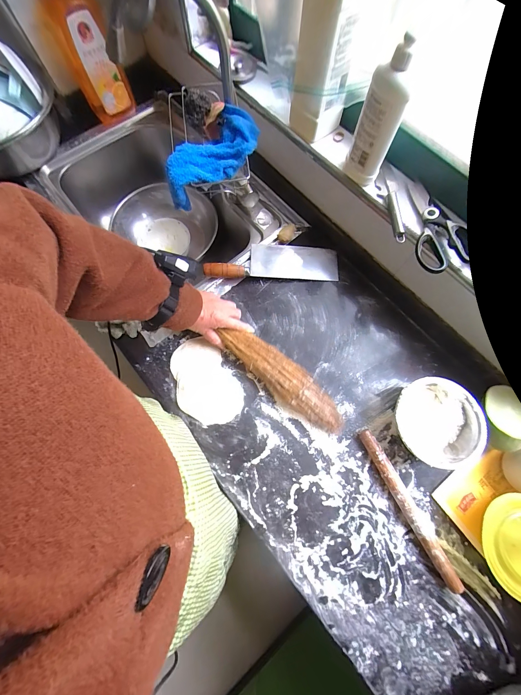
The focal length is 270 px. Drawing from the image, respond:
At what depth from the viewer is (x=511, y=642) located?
439mm

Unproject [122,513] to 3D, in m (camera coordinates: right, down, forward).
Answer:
(-0.094, 0.113, 0.182)

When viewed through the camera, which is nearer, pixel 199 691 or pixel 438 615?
pixel 438 615

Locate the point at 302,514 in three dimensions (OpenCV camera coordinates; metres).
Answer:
(0.076, 0.303, 0.485)

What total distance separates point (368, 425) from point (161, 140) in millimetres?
963

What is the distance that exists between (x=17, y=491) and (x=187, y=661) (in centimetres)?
153.5

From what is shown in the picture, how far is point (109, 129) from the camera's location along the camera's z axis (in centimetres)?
75.4

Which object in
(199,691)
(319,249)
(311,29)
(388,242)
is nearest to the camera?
(311,29)

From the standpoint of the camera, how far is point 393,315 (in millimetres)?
597

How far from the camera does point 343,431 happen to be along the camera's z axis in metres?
0.527

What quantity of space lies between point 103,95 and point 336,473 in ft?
3.570

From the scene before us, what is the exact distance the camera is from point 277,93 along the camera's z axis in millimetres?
555

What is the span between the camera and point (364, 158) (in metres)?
0.467

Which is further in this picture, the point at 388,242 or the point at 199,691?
the point at 199,691

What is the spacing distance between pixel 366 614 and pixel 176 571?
41.8 cm

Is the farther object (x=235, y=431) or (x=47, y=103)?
(x=47, y=103)

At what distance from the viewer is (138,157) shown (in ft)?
2.663

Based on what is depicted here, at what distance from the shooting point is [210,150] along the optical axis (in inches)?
19.64

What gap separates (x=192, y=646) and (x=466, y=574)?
123.8cm

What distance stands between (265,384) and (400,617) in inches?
17.48

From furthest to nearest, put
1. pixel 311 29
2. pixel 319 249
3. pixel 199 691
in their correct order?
pixel 199 691, pixel 319 249, pixel 311 29

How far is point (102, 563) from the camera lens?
163mm

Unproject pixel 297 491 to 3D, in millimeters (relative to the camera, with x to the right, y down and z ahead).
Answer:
(68, 267, 495)
